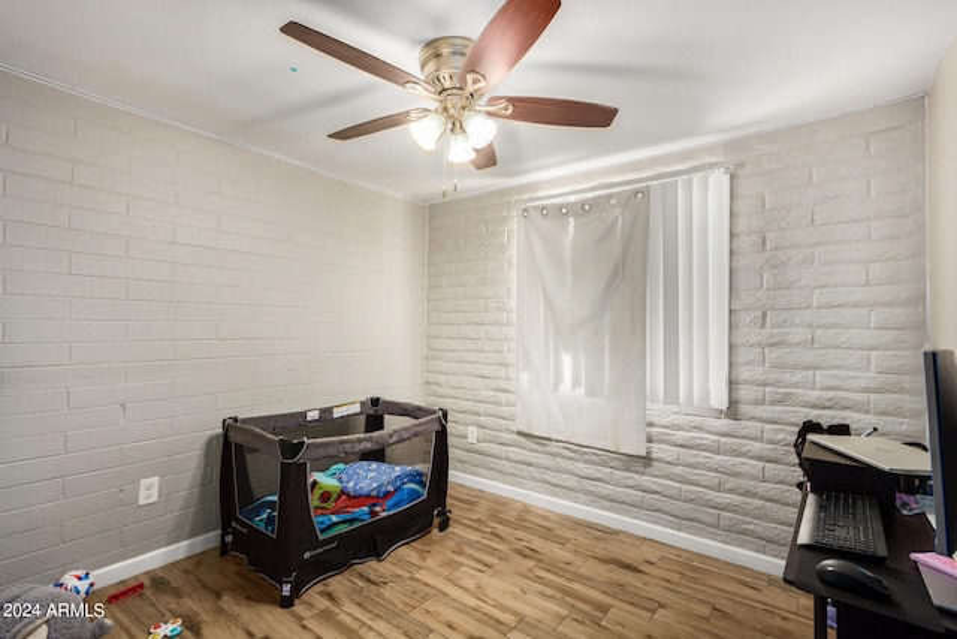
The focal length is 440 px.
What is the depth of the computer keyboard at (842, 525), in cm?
123.4
